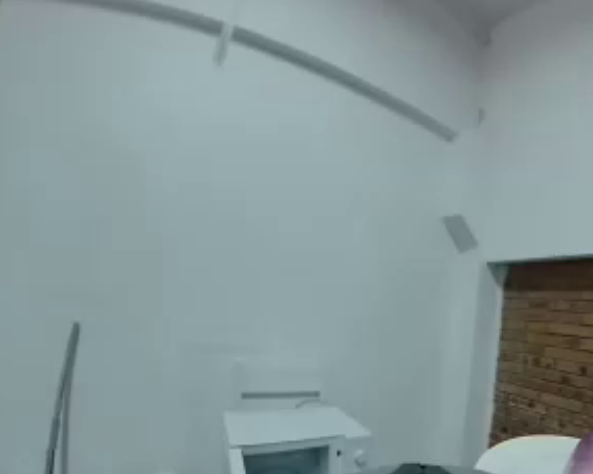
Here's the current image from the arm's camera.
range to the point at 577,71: 1.09 metres
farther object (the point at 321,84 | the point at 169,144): the point at 321,84
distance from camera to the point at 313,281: 1.26 metres
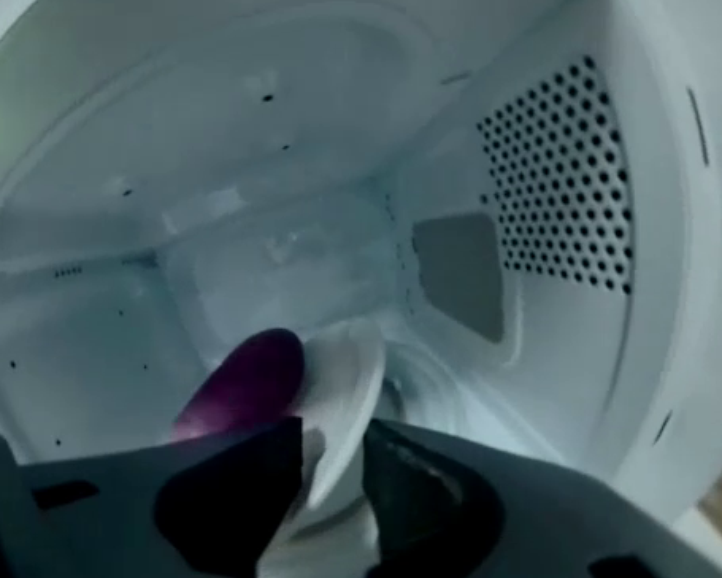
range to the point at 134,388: 0.13 metres
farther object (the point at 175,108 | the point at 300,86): the point at 300,86
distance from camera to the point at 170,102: 0.06 metres
